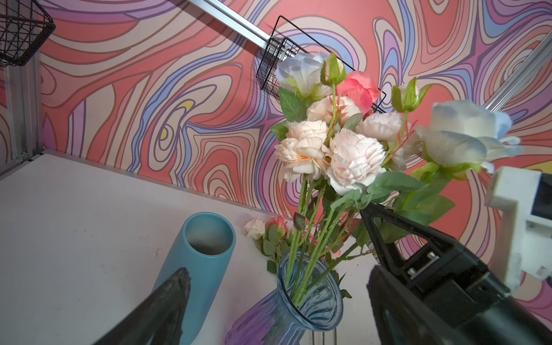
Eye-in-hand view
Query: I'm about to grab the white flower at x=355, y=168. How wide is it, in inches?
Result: 1.9 inches
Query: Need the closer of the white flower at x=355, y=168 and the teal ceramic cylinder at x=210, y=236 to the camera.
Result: the white flower
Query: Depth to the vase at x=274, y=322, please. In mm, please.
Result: 266 millimeters
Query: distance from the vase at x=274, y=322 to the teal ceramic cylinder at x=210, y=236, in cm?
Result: 14.5 centimeters
